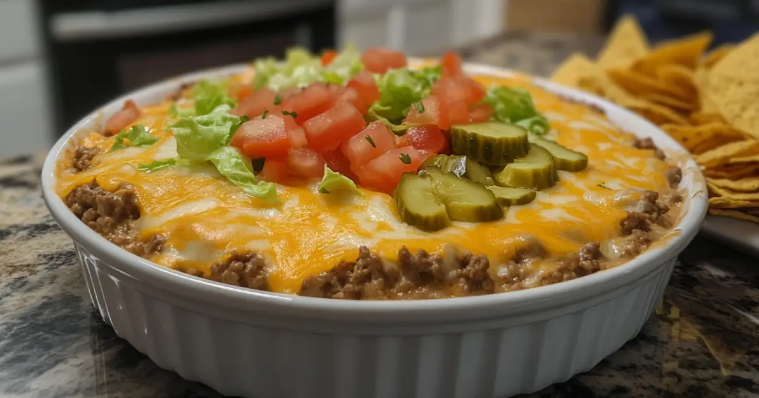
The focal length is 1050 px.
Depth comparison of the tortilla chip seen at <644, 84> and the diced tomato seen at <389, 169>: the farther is the tortilla chip.
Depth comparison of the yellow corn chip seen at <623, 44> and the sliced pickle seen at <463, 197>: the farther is the yellow corn chip.
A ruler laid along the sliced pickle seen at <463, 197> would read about 30 millimetres.
